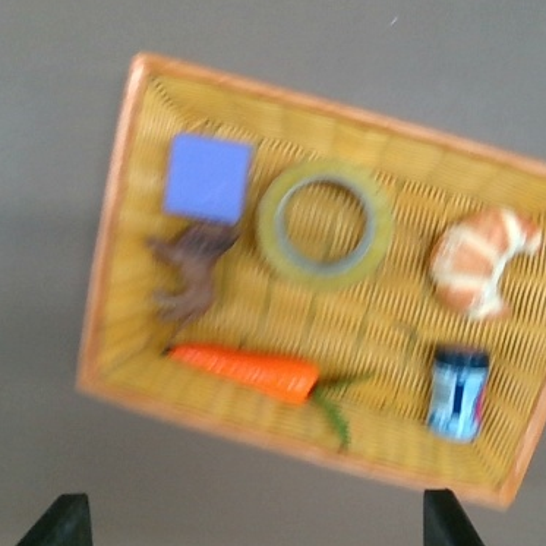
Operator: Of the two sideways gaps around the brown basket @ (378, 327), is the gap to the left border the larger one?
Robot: yes
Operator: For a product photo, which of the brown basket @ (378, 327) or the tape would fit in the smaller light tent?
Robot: the tape
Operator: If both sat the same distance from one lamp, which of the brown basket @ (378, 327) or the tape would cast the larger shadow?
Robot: the brown basket
